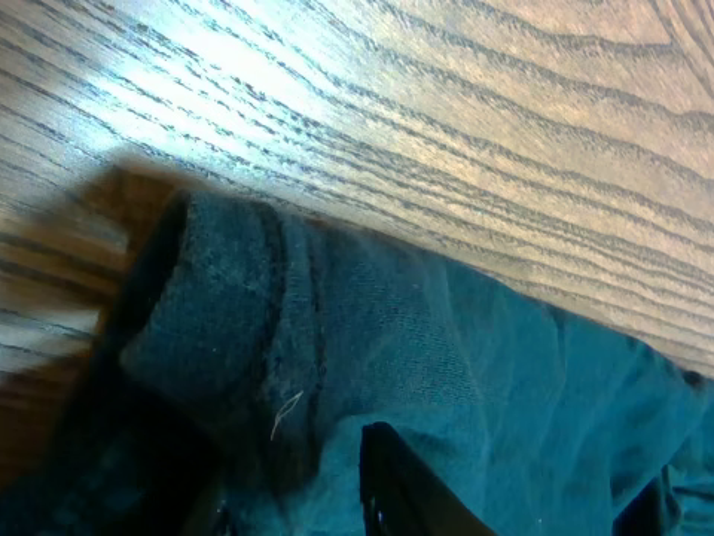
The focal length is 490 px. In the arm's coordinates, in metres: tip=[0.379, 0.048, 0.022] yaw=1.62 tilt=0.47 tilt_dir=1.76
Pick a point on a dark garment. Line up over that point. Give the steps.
Dark garment: at (308, 329)
Going straight down, the gripper lands at: (279, 409)
Error right in the picture ≈ 0.009 m
Error up in the picture ≈ 0.015 m
Picture right, in the arm's axes = (cos(yaw), sin(yaw)) = (cos(1.62), sin(1.62)) = (-0.049, 0.999)
Picture up, in the arm's axes = (-sin(yaw), cos(yaw)) = (-0.999, -0.049)
Move = error right × picture right + error up × picture up = 0.009 × (-0.049, 0.999) + 0.015 × (-0.999, -0.049) = (-0.015, 0.008) m
New position = tip + move = (0.379, 0.048) + (-0.015, 0.008) = (0.364, 0.056) m
Length of the move = √((-0.015)² + 0.008²) = 0.017 m
Lined up to begin with (within 0.02 m)? 0.017 < 0.02, so yes
